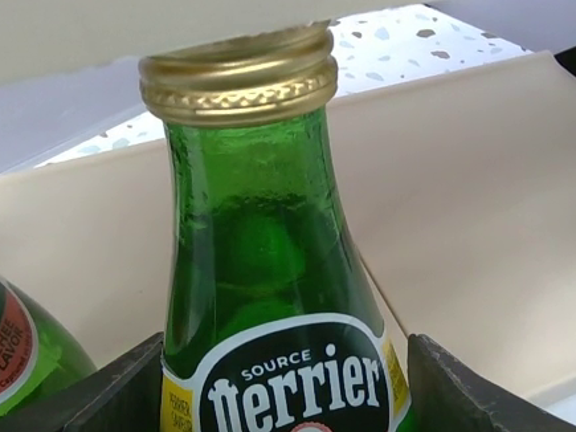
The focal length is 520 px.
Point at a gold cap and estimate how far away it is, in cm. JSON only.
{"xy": [248, 81], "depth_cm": 7.2}
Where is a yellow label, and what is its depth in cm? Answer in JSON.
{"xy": [176, 399], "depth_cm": 9.2}
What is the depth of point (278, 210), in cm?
8.3
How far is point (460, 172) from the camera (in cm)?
32.4
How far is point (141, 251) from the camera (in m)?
0.284
